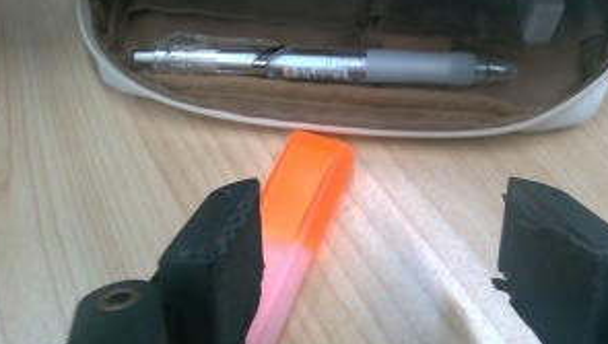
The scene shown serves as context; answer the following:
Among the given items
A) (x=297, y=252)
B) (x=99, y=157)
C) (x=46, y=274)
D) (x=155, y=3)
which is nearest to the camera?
(x=297, y=252)

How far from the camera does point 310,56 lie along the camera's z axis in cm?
16.9

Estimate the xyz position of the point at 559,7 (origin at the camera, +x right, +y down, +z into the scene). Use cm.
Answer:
(8.9, -5.8, 15.0)

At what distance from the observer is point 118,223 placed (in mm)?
164

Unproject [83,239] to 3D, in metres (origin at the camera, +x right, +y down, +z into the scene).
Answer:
(-0.076, 0.024, 0.163)

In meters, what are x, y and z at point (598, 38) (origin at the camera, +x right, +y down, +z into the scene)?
(0.106, -0.048, 0.153)

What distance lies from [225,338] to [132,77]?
135 millimetres

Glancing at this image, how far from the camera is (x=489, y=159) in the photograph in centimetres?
15.5

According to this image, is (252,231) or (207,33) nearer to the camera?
(252,231)

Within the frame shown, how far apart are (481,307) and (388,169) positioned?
0.056 m

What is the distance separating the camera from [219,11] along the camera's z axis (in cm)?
19.4

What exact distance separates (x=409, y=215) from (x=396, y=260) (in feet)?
0.055

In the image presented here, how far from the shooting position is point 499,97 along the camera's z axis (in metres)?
0.155

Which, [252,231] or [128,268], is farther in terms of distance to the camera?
[128,268]

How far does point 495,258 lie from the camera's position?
0.447 ft

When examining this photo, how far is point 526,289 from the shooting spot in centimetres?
8.4

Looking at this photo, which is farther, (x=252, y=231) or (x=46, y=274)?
(x=46, y=274)

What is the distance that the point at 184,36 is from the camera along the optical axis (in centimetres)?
18.9

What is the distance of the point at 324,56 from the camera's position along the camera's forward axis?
16.8cm

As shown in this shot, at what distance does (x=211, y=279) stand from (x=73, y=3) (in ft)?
0.713

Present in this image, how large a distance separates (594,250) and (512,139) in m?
0.100

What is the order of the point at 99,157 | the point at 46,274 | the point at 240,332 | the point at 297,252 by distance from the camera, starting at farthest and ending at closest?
the point at 99,157
the point at 46,274
the point at 297,252
the point at 240,332

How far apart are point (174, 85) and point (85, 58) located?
0.059m
